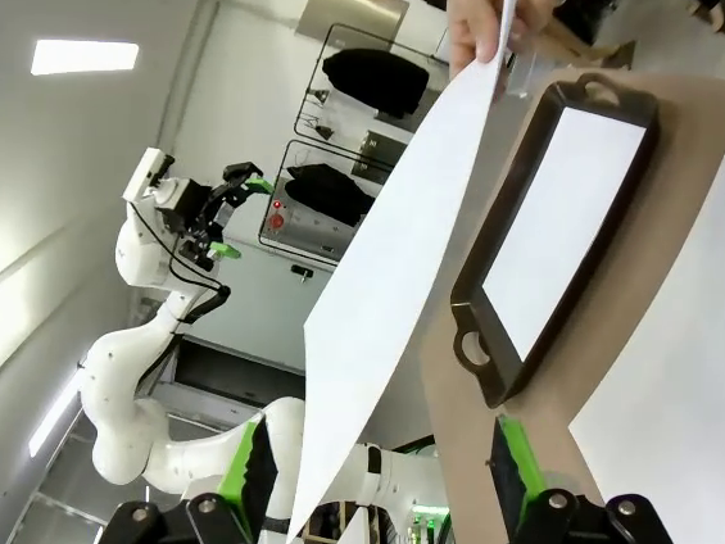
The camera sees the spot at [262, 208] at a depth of 454.0cm.
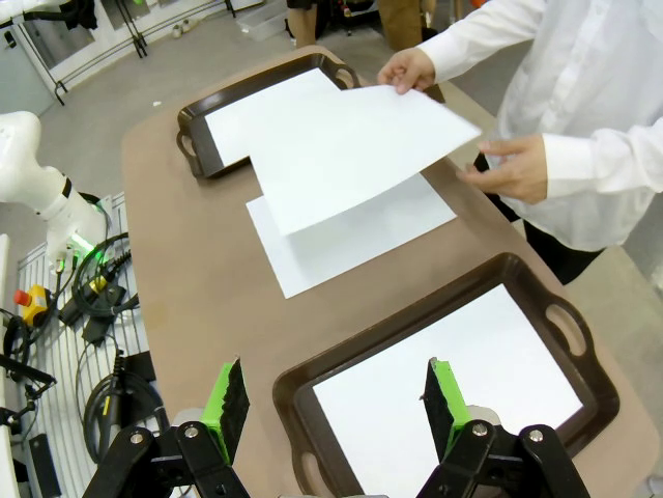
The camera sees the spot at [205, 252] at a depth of 60.8cm.
